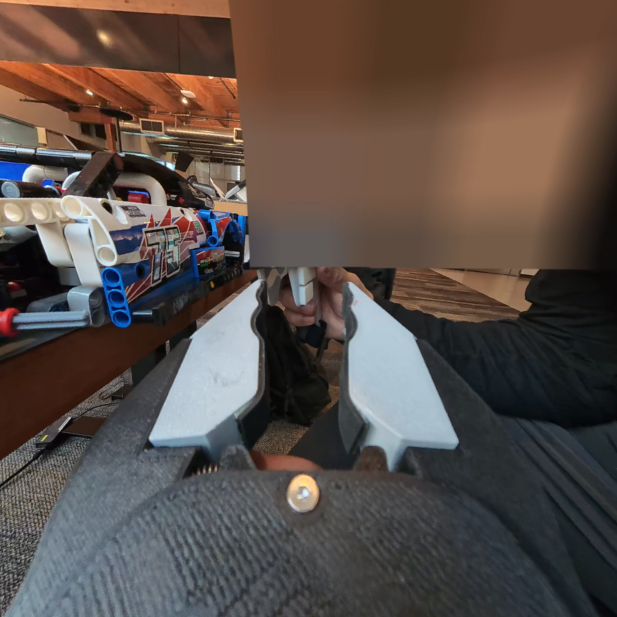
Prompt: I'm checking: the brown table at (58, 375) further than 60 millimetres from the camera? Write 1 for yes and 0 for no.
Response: 1

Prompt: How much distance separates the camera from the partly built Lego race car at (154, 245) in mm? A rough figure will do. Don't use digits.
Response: one hundred seventeen millimetres

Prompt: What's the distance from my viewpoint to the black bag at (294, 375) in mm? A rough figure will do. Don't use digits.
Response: nine hundred twelve millimetres

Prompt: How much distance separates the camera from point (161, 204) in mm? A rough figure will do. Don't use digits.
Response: one hundred fifty millimetres

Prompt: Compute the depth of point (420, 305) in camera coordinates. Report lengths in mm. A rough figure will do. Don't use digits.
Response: two thousand eight hundred thirty-seven millimetres

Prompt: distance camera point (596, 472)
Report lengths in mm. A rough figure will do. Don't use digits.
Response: two hundred thirty-five millimetres

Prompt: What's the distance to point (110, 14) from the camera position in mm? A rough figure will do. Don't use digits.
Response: three thousand three hundred forty-seven millimetres

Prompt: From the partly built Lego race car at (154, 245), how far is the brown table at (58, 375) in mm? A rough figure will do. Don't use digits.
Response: sixty-one millimetres

